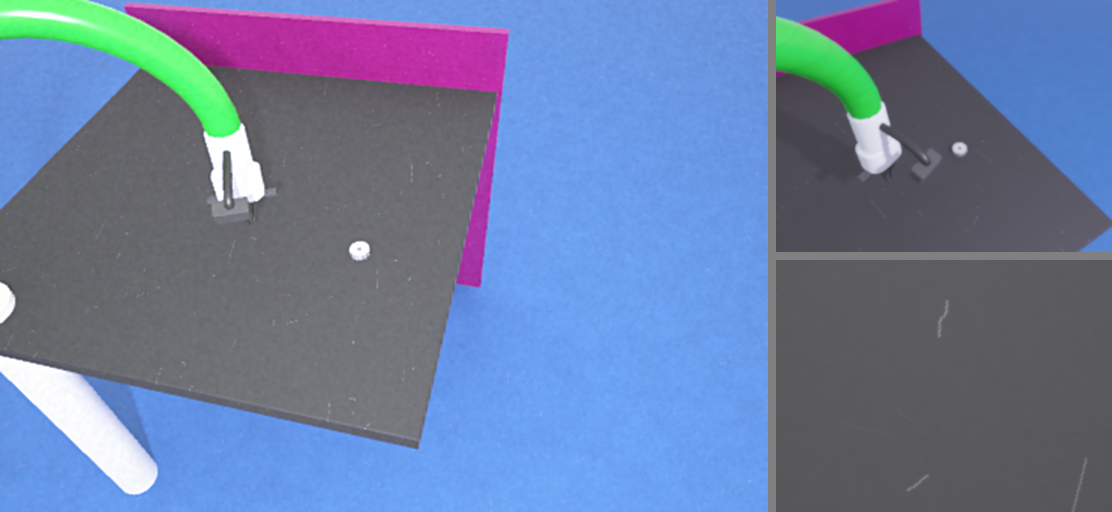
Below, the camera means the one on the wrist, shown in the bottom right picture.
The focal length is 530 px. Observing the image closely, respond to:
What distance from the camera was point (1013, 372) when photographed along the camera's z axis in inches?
6.51

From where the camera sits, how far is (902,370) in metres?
0.165

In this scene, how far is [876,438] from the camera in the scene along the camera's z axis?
0.559 ft

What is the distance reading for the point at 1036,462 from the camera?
0.567 ft

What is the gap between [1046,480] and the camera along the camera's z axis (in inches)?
6.87

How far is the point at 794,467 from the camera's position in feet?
0.566

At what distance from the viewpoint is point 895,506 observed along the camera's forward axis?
0.578ft
